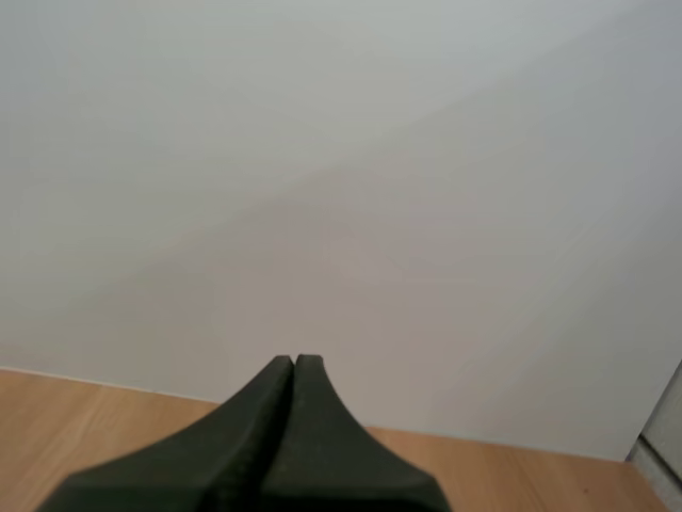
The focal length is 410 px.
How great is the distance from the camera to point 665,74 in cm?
35.5

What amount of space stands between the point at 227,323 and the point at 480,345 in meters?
0.284

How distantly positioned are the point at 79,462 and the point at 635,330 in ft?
1.949

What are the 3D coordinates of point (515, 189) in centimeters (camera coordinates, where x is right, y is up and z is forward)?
(16.5, 6.8, 39.5)

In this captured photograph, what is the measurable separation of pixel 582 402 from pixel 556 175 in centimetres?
28.4

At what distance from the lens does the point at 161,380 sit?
494 millimetres

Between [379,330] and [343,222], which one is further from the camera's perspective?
[379,330]

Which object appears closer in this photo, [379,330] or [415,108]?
[415,108]

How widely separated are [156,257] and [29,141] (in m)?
0.155

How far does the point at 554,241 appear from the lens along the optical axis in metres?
0.414

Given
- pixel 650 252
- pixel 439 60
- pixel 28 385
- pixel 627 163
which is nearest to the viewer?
pixel 439 60

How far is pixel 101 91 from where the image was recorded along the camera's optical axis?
366 millimetres

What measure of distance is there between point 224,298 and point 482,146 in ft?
0.998

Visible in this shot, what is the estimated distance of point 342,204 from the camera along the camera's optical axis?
0.405 meters

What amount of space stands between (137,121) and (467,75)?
0.299 metres

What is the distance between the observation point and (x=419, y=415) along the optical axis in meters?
0.503

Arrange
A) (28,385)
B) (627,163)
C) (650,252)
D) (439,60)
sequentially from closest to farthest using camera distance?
(439,60) → (627,163) → (650,252) → (28,385)

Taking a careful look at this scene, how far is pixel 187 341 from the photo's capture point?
1.551 feet

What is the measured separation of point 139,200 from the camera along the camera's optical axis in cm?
40.8

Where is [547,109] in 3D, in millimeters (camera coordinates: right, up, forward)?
(183, 135, 367)

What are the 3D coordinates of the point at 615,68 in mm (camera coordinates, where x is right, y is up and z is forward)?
(235, 166, 354)

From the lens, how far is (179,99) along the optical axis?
1.210 feet
